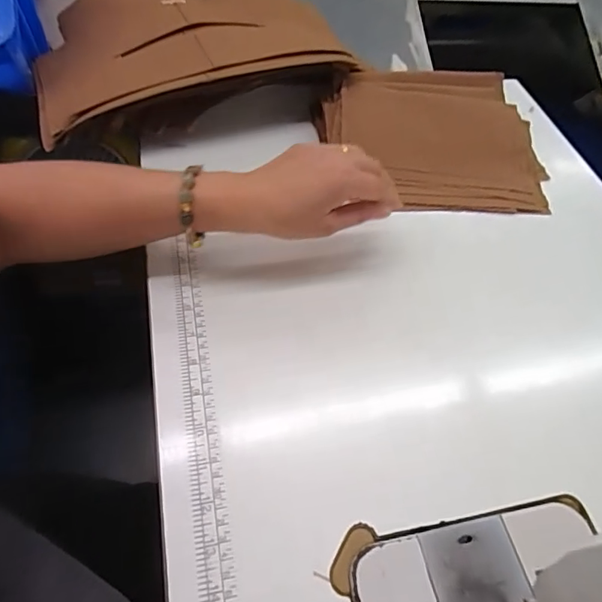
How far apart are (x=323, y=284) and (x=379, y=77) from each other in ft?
0.91

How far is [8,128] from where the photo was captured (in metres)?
0.55

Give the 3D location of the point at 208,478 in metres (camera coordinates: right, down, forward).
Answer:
(-0.066, 0.122, 0.333)

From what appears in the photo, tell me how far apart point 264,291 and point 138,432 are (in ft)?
2.03

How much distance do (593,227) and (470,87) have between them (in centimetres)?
21.2

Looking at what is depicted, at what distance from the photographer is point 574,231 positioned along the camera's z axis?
21.21 inches

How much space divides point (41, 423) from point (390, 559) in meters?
0.78

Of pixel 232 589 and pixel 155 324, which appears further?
pixel 155 324

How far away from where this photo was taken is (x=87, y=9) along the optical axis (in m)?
0.54

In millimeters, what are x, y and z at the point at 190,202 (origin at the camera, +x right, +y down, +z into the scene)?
(-87, -78, 359)

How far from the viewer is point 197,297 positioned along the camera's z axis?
0.41 m

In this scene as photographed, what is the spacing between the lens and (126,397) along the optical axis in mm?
941

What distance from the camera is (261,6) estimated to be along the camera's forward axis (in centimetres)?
69.1

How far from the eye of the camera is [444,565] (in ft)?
1.08

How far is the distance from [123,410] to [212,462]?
0.66m

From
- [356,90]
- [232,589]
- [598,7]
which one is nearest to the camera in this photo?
[232,589]

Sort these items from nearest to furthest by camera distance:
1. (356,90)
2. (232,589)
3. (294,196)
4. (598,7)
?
(232,589)
(294,196)
(356,90)
(598,7)

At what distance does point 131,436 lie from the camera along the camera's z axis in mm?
906

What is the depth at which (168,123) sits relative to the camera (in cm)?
49.8

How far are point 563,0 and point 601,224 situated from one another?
2.073ft

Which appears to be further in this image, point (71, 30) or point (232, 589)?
point (71, 30)

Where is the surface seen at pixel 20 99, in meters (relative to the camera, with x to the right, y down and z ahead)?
(-0.334, -0.240, 0.524)

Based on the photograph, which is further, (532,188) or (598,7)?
(598,7)
